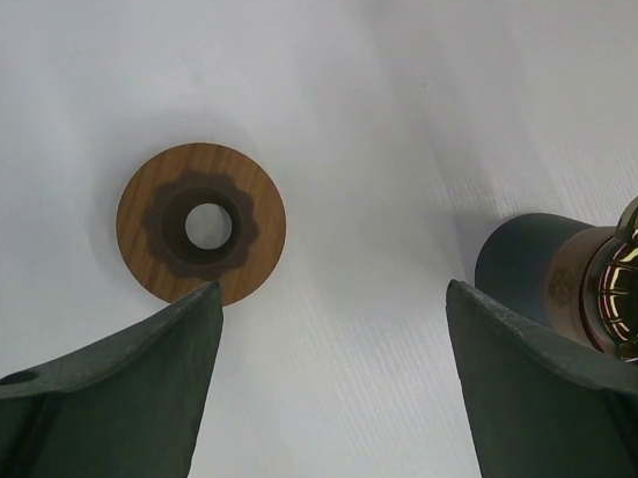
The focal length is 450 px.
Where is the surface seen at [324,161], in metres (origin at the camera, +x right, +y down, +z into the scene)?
(0.004, -0.052, 0.303)

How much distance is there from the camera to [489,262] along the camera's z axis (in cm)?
29.6

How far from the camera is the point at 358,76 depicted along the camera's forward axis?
30.4cm

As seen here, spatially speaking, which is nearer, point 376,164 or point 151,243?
point 151,243

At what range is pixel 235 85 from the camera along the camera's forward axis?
0.980ft

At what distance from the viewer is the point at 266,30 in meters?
0.300

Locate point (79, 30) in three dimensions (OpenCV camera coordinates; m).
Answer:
(-0.152, -0.132, 0.291)

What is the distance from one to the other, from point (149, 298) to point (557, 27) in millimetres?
339

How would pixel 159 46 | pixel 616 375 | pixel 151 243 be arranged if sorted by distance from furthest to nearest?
pixel 159 46 → pixel 151 243 → pixel 616 375

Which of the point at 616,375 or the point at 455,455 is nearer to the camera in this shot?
the point at 616,375

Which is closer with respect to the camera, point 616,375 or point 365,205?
point 616,375

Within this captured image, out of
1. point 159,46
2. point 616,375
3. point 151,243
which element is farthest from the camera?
point 159,46

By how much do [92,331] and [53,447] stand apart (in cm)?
25.7

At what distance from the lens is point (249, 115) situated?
0.299 m

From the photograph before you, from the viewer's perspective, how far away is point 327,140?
303 mm

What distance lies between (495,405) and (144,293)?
0.808ft

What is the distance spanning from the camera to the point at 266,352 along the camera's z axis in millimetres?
302

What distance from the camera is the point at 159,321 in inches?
4.32

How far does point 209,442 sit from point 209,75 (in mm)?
241

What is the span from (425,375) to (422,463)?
62 mm

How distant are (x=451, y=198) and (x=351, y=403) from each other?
15.6cm

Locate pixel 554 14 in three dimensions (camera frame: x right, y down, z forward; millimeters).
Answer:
(169, -161, 313)

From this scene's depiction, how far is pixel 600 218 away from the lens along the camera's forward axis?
318mm
